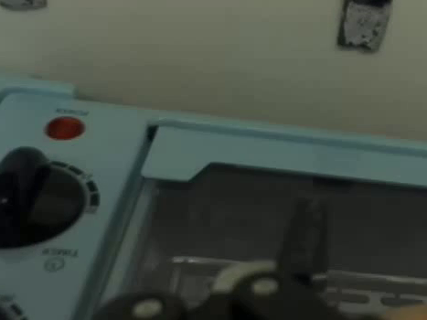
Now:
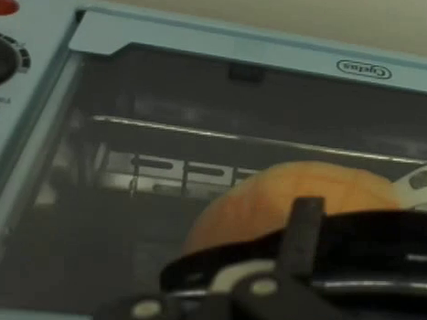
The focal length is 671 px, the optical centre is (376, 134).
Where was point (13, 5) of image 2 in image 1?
[78, 127]
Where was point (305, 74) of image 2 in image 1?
[412, 188]
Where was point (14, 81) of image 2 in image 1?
[81, 226]
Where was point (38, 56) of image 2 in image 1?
[108, 189]
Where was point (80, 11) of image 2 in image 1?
[152, 127]
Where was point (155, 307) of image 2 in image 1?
on the gripper
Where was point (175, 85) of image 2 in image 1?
[264, 212]
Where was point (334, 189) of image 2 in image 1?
out of view
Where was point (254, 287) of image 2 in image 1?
on the gripper
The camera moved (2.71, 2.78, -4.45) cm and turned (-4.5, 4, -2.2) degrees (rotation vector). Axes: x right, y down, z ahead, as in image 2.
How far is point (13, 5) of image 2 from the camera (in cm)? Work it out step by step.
Match in image 1: (78, 127)
Lens distortion: small
Without the rotation = (78, 127) rotated by (4.5, -4, 2.2) degrees = (20, 60)
Shift in y = 60 - 5 = 55 px
Pixels from centre = 60 - 134 = -74 px
Depth = (focal length * move down - pixels from centre * move ahead) / shift = (671 * 2.78 - (-74) * (-4.45)) / 55 = (1865.38 - 329.3) / 55 = 1536.08 / 55 = 27.9 cm
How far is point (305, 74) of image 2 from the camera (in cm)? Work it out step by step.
Match in image 1: (412, 188)
Lens distortion: small
Without the rotation = (412, 188) rotated by (4.5, -4, 2.2) degrees = (364, 136)
Shift in y = 136 - 74 = 62 px
Pixels from centre = 136 - 134 = 2 px
Depth = (focal length * move down - pixels from centre * move ahead) / shift = (671 * 2.78 - 2 * (-4.45)) / 62 = (1865.38 - (-8.9)) / 62 = 1874.28 / 62 = 30.2 cm
